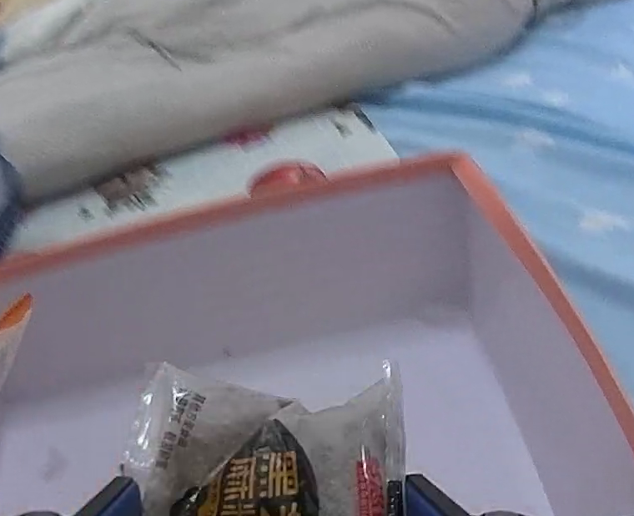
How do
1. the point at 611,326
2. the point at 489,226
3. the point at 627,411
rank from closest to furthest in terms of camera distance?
the point at 627,411 < the point at 489,226 < the point at 611,326

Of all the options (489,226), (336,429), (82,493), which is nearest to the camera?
(336,429)

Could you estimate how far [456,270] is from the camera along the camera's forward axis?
37.7cm

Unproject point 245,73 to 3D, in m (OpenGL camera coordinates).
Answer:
(-0.068, 0.187, -0.599)

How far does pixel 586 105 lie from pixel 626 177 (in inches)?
5.24

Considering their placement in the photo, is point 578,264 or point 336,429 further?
point 578,264

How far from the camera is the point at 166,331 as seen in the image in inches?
14.82

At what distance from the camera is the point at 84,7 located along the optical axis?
2.885 feet

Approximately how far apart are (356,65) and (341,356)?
33.8 centimetres

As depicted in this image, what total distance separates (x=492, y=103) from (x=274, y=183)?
9.15 inches

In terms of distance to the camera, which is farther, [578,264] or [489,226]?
[578,264]

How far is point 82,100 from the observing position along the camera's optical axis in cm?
58.3

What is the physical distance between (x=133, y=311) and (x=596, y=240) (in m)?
0.322

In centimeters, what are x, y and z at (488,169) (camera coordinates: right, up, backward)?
(14.4, 7.7, -50.4)

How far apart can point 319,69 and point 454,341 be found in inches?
13.20

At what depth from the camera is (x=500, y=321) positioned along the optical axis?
0.326m

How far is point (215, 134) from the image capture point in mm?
598

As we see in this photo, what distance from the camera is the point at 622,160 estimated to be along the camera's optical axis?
19.07 inches

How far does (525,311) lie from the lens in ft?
0.923

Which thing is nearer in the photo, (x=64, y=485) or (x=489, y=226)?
(x=489, y=226)

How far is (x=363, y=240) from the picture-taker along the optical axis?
1.167 feet

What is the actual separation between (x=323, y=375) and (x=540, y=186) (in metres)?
0.242

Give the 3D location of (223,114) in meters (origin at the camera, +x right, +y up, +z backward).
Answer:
(-0.089, 0.141, -0.591)
